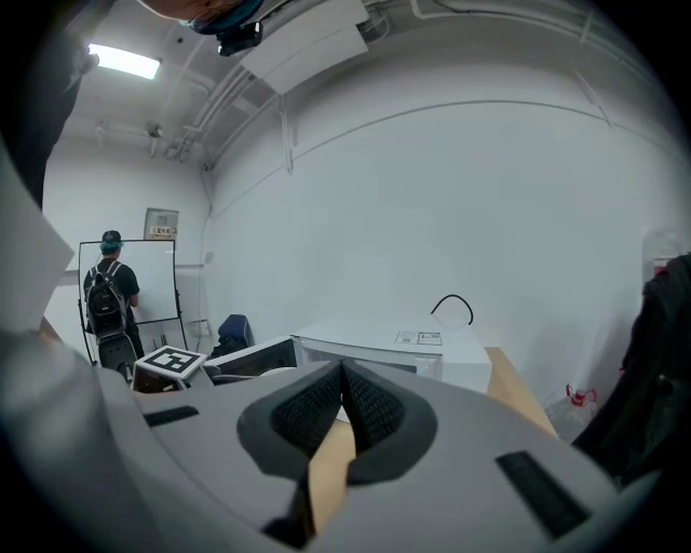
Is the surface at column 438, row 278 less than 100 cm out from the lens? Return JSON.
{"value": true}
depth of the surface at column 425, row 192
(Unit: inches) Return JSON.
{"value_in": 27.9}
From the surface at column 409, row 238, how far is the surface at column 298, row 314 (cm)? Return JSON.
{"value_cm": 85.6}
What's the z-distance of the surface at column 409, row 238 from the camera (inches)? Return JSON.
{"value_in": 29.8}
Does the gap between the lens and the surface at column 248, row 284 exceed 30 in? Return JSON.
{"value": true}
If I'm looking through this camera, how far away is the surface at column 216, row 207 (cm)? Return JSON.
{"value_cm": 168.3}
